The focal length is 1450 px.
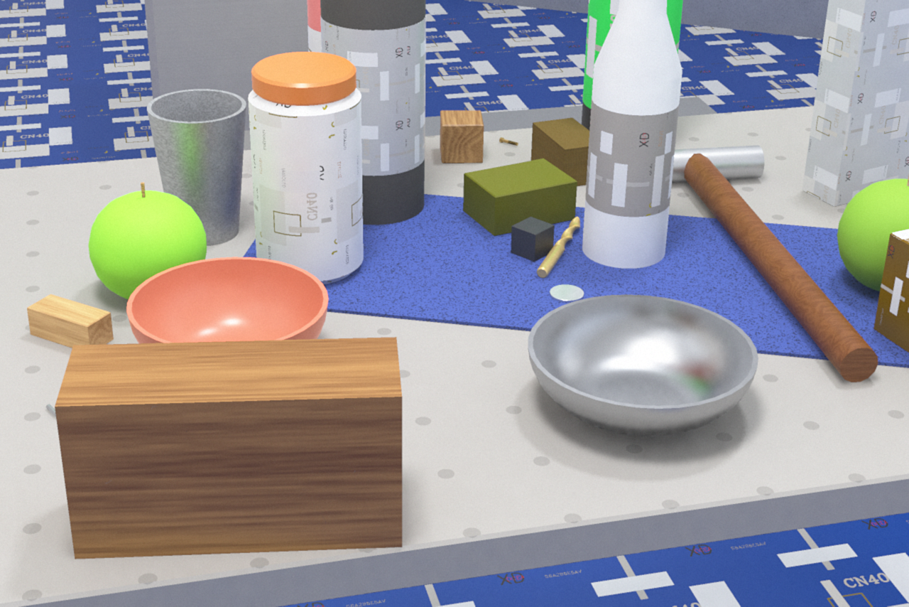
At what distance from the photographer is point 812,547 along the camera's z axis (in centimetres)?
200.4

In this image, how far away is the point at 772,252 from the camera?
100.5 cm

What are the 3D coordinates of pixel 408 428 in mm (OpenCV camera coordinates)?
(-27, 73, 845)

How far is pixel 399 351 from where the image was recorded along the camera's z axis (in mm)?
924

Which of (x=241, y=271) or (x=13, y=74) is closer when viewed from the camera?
(x=241, y=271)

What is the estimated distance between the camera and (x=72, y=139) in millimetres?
3294

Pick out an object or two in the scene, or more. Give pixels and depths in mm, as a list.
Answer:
- cube (461, 136): 1190 mm

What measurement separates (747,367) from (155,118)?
0.44 meters

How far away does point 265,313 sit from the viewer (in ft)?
3.07

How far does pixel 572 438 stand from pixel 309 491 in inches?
7.14

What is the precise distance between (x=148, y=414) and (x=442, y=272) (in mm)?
359

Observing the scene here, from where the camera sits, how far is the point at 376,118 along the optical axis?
3.434 feet

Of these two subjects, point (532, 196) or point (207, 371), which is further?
point (532, 196)

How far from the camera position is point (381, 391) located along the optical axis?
707 millimetres

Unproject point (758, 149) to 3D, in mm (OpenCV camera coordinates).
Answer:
(246, -124, 1171)

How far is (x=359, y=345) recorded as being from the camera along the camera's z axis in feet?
2.45

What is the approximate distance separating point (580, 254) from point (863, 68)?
0.852 ft

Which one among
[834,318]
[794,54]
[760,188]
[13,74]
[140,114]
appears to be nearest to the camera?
[834,318]
